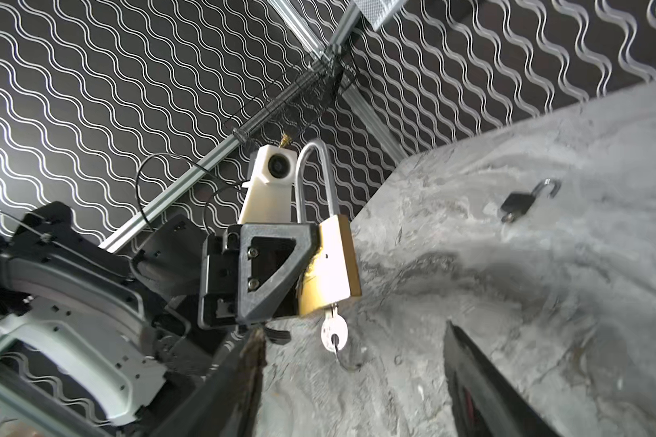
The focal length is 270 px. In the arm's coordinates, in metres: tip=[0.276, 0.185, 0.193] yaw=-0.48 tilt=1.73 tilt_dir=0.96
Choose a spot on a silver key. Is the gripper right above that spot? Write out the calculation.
Silver key: at (334, 330)
Spot straight below the gripper: below the picture
Gap right in the picture: about -0.032 m
Gap up in the picture: about 0.051 m
Picture right, in the arm's axes = (cos(yaw), sin(yaw)) = (cos(-0.48), sin(-0.48)) = (0.887, -0.462)
Picture up, in the arm's axes = (-sin(yaw), cos(yaw)) = (0.462, 0.887)
Move = gap right * picture right + gap up * picture up = -0.032 * (0.887, -0.462) + 0.051 * (0.462, 0.887) = (-0.005, 0.060) m
Goal = tip + move = (0.276, 0.185) + (-0.005, 0.060) = (0.271, 0.245) m
Length of the move = sqrt((-0.005)^2 + 0.060^2) = 0.060 m
Lined up (within 0.02 m)? 0.060 >= 0.02, so no
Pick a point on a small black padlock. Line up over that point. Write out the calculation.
Small black padlock: at (517, 204)
Spot straight below the gripper: below the picture
Gap right in the picture: about 0.145 m
Gap up in the picture: about 0.256 m
Picture right, in the arm's axes = (cos(yaw), sin(yaw)) = (cos(-0.48), sin(-0.48)) = (0.887, -0.462)
Picture up, in the arm's axes = (-sin(yaw), cos(yaw)) = (0.462, 0.887)
Move = gap right * picture right + gap up * picture up = 0.145 * (0.887, -0.462) + 0.256 * (0.462, 0.887) = (0.247, 0.160) m
Goal = tip + move = (0.276, 0.185) + (0.247, 0.160) = (0.523, 0.345) m
Length of the move = sqrt(0.247^2 + 0.160^2) = 0.294 m
Lined up before the move (within 0.02 m)? 0.294 >= 0.02, so no
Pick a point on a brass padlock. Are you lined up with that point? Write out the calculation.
Brass padlock: at (336, 262)
Spot straight below the gripper: below the picture
Gap right in the picture: about -0.009 m
Gap up in the picture: about 0.058 m
Picture right, in the arm's axes = (cos(yaw), sin(yaw)) = (cos(-0.48), sin(-0.48)) = (0.887, -0.462)
Picture up, in the arm's axes = (-sin(yaw), cos(yaw)) = (0.462, 0.887)
Move = gap right * picture right + gap up * picture up = -0.009 * (0.887, -0.462) + 0.058 * (0.462, 0.887) = (0.019, 0.056) m
Goal = tip + move = (0.276, 0.185) + (0.019, 0.056) = (0.295, 0.241) m
Length of the move = sqrt(0.019^2 + 0.056^2) = 0.059 m
Lined up (within 0.02 m)? 0.059 >= 0.02, so no
